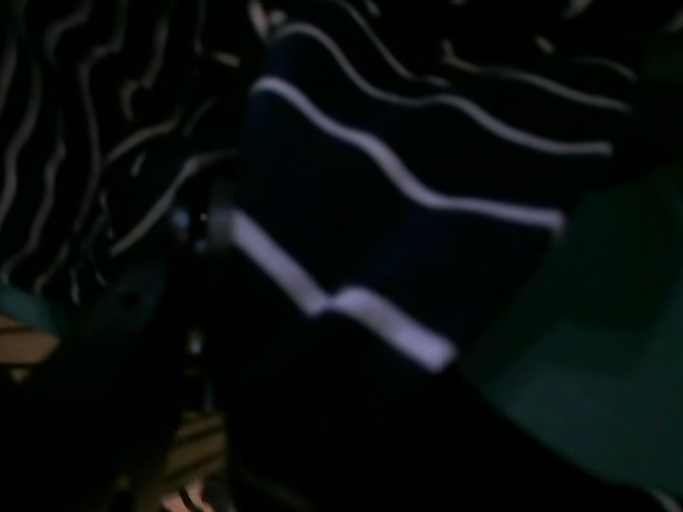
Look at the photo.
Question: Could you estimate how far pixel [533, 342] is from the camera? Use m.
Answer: 0.20 m

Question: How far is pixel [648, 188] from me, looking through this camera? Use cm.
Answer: 20 cm

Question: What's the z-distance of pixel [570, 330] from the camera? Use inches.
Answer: 8 in

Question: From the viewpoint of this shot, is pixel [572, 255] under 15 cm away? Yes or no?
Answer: no

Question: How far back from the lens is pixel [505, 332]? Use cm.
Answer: 20 cm

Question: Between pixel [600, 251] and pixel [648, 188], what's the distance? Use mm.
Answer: 25 mm

